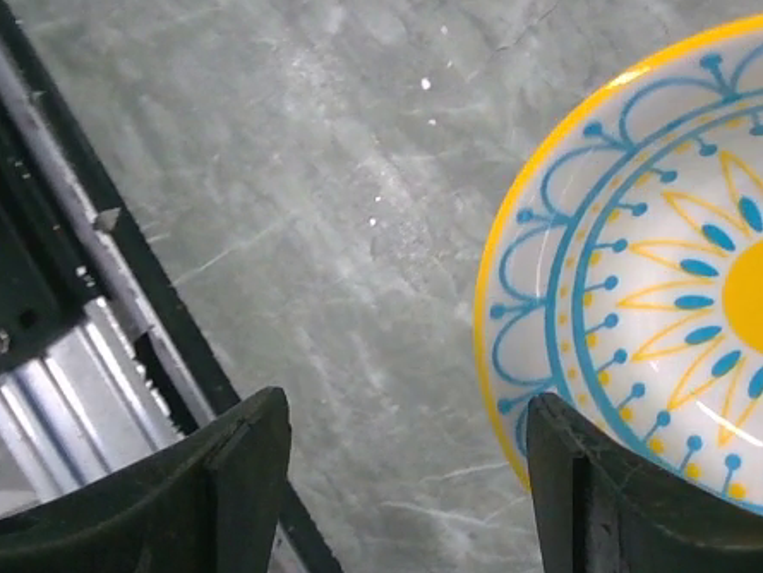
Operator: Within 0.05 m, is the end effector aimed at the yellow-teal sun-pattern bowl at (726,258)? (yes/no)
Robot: No
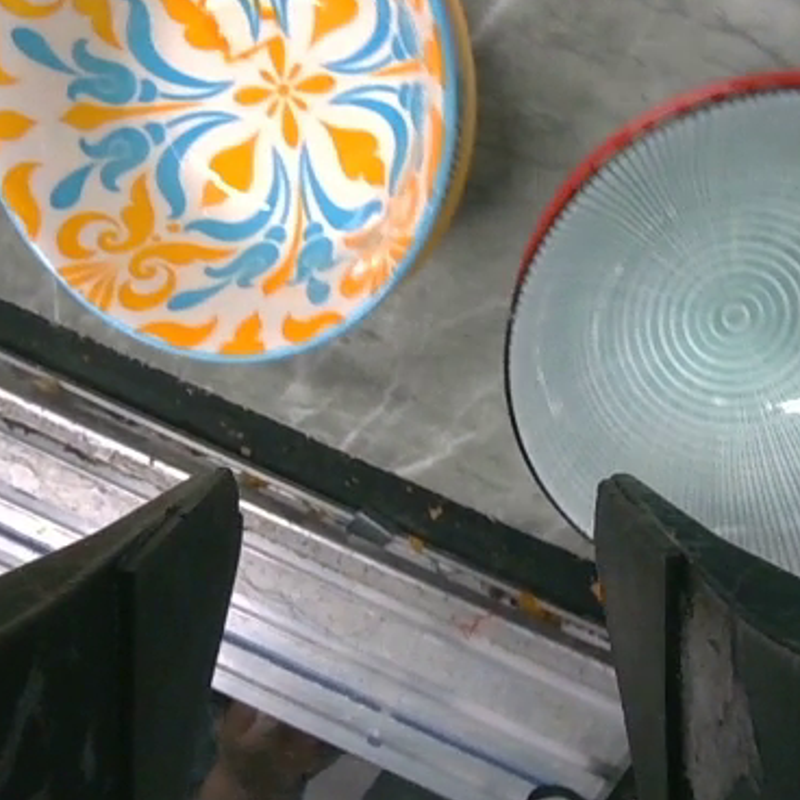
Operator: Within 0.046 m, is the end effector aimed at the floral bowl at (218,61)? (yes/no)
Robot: No
